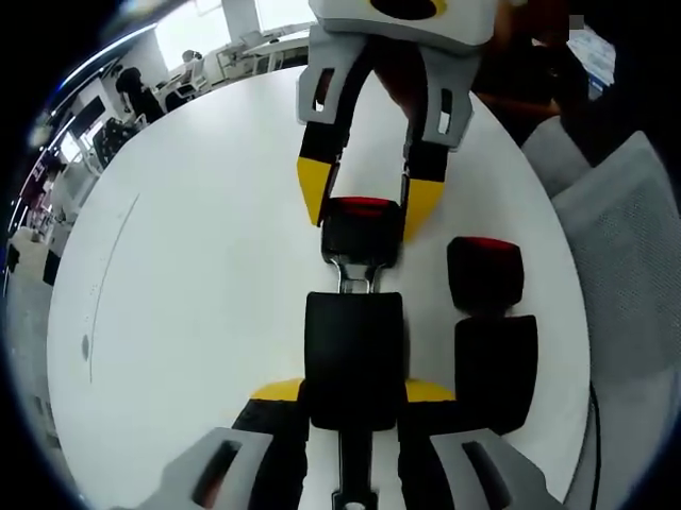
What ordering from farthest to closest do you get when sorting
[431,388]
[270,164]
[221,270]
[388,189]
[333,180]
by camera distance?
[270,164]
[388,189]
[221,270]
[333,180]
[431,388]

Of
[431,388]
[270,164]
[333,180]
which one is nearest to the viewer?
[431,388]

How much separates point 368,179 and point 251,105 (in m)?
0.28

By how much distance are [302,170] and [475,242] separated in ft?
0.37

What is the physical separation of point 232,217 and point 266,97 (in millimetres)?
280

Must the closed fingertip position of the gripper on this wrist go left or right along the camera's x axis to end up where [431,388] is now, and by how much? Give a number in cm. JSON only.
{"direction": "right", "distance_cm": 3.4}

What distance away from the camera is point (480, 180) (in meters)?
0.18

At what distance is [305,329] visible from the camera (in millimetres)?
105

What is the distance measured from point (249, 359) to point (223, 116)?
0.39 meters

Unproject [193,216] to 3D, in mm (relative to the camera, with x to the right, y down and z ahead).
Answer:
(-160, -56, 183)

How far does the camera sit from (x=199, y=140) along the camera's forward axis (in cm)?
24.8

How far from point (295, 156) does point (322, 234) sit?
0.12m

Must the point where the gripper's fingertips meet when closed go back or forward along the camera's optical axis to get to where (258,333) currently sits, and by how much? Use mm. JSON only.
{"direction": "forward", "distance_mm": 23}

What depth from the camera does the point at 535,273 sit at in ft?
0.47

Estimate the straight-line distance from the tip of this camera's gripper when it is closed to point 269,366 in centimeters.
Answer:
5.8

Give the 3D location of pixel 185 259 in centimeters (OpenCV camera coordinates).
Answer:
(-15.0, -1.1, 16.4)

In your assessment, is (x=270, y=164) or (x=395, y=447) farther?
(x=270, y=164)

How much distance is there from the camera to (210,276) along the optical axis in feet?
0.51

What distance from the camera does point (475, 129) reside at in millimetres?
223

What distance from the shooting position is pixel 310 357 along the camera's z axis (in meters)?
0.10

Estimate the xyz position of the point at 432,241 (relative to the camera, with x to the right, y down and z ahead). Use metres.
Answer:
(0.060, -0.022, 0.158)

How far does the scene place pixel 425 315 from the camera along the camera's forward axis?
5.45 inches

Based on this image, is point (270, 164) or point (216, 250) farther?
point (270, 164)

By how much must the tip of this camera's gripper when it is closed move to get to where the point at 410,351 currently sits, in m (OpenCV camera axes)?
(0.033, -0.009, 0.015)

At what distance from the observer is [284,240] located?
6.47 inches

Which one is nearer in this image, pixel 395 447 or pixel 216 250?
pixel 395 447

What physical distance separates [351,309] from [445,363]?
0.07 metres
